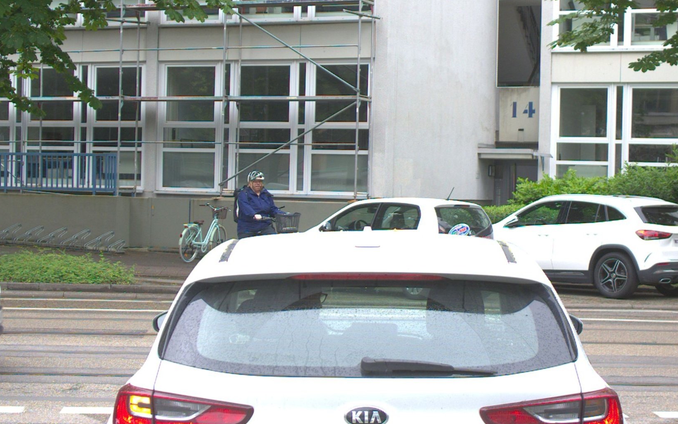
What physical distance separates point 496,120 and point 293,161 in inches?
287

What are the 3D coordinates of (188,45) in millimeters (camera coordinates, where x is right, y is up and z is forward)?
(-3371, 3699, 31621)

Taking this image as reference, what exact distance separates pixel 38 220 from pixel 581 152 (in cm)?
1439

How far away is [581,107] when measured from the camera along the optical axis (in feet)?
122

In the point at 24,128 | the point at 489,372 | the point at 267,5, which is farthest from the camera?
the point at 24,128

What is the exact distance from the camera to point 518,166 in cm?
3674

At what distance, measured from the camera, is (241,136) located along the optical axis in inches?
1223

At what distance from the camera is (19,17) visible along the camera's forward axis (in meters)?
22.3

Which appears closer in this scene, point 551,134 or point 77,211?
point 77,211

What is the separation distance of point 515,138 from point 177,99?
9917 millimetres

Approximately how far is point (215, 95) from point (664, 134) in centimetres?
1325

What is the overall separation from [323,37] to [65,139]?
32.8 feet

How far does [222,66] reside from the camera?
1235 inches

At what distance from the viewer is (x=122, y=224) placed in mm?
30415

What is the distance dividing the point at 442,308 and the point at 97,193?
2885 cm

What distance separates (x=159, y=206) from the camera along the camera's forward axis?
3062 cm

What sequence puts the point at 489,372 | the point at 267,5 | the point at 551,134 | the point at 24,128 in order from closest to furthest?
1. the point at 489,372
2. the point at 267,5
3. the point at 24,128
4. the point at 551,134

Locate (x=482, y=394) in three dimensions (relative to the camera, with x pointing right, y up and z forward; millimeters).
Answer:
(408, -515, 4033)

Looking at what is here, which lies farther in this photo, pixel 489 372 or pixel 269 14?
pixel 269 14

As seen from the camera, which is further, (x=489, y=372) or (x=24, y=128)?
(x=24, y=128)

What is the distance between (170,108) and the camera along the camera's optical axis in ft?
104

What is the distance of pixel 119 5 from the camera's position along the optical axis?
26.5 metres

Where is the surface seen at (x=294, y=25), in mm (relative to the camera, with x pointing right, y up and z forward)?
(-963, 4008, 30613)
